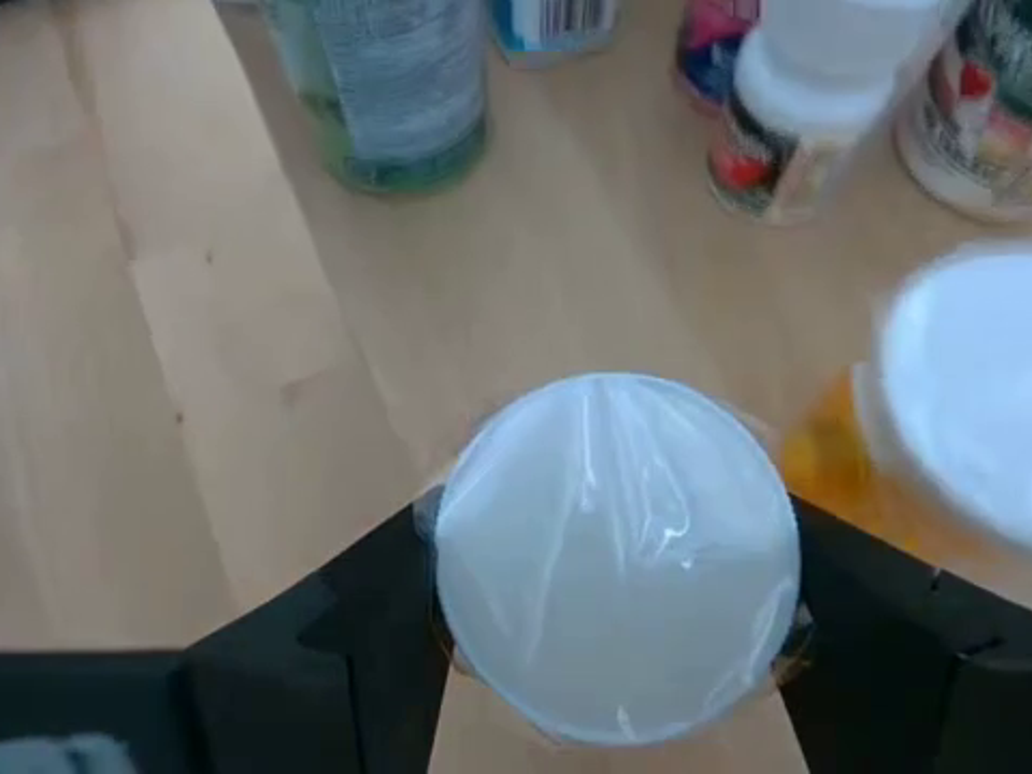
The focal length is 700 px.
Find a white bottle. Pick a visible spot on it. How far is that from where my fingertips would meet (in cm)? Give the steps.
Where the fingertips would meet: at (597, 509), depth ≈ 10.9 cm
White bottle: at (800, 115), depth ≈ 14.5 cm
Ahead = object depth − fingertip depth = 14.5 − 10.9 = 3.6 cm
Right of the fingertips ≈ 4.6 cm
Down from the fingertips ≈ -7.6 cm
Total distance = √(ahead² + right² + down²) = √(3.6² + 4.6² + (-7.6)²) = 9.6 cm
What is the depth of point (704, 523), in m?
0.084
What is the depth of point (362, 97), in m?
0.151
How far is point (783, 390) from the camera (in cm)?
16.3
